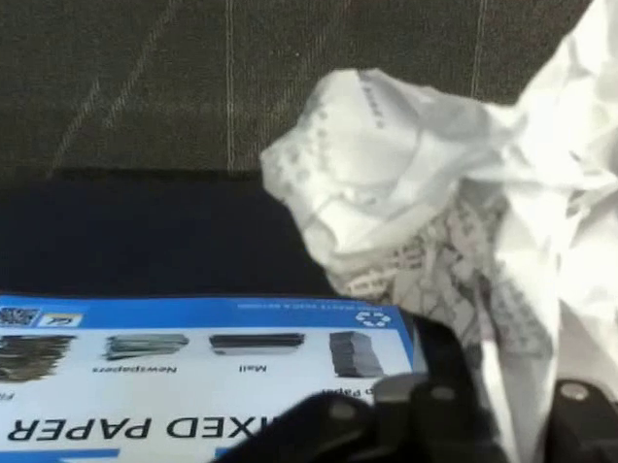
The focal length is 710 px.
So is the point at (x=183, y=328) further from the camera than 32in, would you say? no
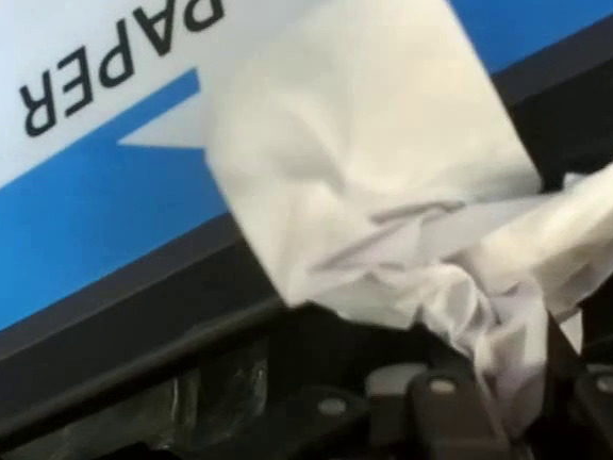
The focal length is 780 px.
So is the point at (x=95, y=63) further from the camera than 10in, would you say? no
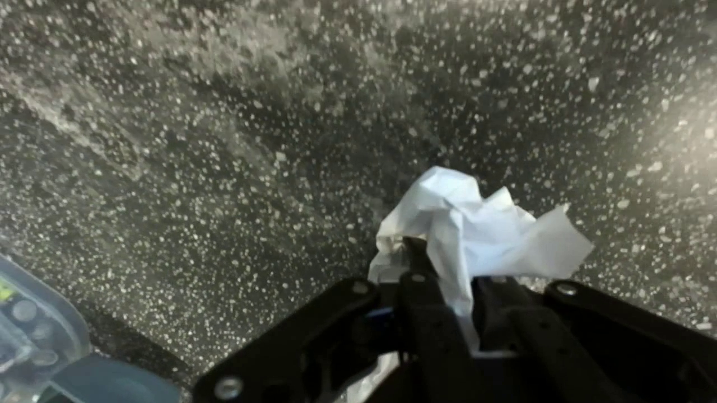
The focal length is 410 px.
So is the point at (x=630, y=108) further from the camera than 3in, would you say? yes
